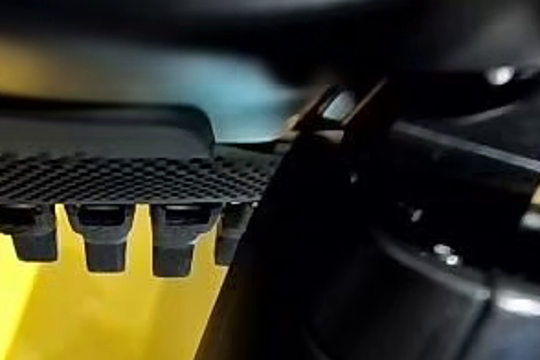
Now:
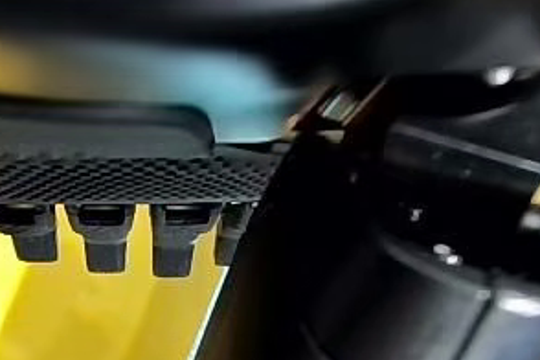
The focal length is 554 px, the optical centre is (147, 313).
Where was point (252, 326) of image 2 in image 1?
on the gripper
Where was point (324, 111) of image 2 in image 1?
on the gripper
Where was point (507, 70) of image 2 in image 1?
on the gripper
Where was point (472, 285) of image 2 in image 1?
on the gripper
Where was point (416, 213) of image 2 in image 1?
on the gripper
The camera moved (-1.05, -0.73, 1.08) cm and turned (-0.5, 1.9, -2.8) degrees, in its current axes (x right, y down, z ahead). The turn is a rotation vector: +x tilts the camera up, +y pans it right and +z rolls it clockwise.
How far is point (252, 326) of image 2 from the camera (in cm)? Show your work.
Match in image 1: it moves with the camera, so can't triangulate
Estimated depth ≈ 7.2 cm
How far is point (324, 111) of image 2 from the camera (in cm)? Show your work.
Match in image 1: it moves with the camera, so can't triangulate
Estimated depth ≈ 6.3 cm
